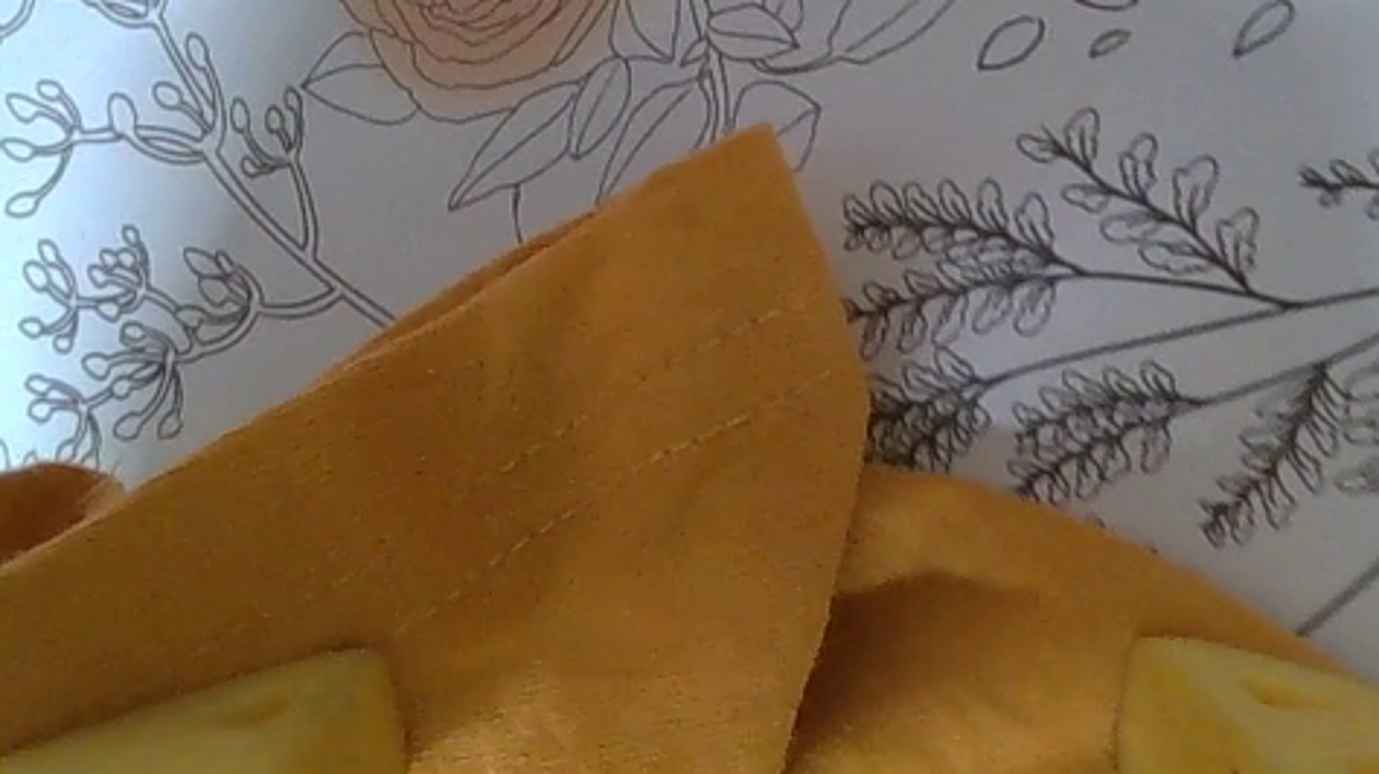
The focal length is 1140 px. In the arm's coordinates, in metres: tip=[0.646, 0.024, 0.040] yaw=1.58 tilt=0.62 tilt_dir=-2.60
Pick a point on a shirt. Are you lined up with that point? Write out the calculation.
Shirt: at (594, 528)
Going straight down, the gripper lands at: (776, 684)
Error right in the picture ≈ -0.014 m
Error up in the picture ≈ 0.013 m
Picture right, in the arm's axes = (cos(yaw), sin(yaw)) = (cos(1.58), sin(1.58)) = (-0.009, 1.000)
Picture up, in the arm's axes = (-sin(yaw), cos(yaw)) = (-1.000, -0.009)
Move = error right × picture right + error up × picture up = -0.014 × (-0.009, 1.000) + 0.013 × (-1.000, -0.009) = (-0.013, -0.014) m
Goal = tip + move = (0.646, 0.024) + (-0.013, -0.014) = (0.633, 0.010) m
Distance to move = √((-0.013)² + (-0.014)²) = 0.019 m
Lined up (within 0.02 m)? 0.019 < 0.02, so yes
